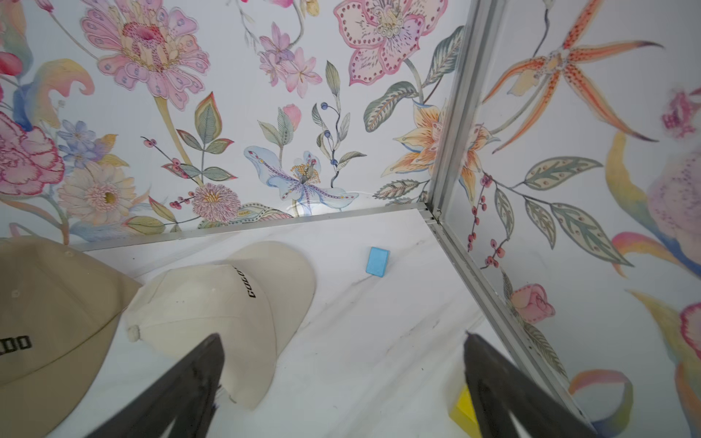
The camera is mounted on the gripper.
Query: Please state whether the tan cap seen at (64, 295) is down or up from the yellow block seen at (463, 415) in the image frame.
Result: Up
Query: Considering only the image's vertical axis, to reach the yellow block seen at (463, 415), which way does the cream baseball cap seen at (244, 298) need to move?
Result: Down
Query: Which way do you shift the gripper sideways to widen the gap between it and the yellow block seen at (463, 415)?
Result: Left
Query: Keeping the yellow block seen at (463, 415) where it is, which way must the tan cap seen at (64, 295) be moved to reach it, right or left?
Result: Right
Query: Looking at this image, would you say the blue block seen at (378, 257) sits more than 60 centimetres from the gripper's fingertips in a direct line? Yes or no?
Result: No
